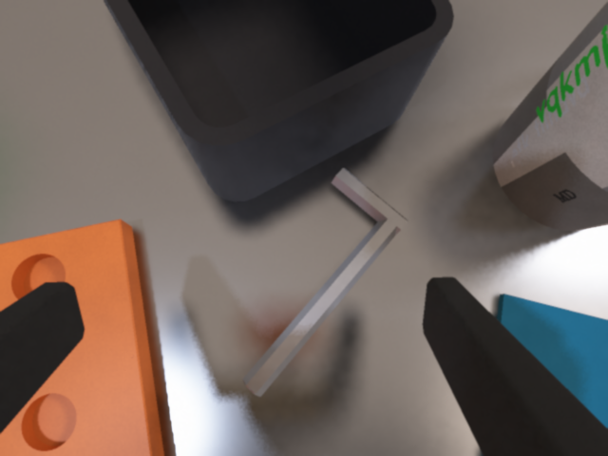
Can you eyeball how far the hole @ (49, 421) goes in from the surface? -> About 6 millimeters
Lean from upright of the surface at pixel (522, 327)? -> About 90°
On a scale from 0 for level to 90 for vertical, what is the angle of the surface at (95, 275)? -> About 0°
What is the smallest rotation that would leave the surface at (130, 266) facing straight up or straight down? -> About 89°
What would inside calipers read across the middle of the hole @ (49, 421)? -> About 17 millimeters
